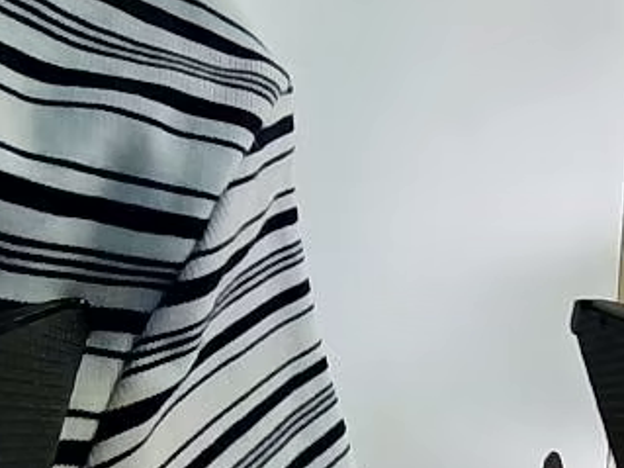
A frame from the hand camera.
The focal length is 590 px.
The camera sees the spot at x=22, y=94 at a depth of 10 cm.
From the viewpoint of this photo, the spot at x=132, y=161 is 11 cm away.
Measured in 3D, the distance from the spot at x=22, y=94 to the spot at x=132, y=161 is 2 cm.
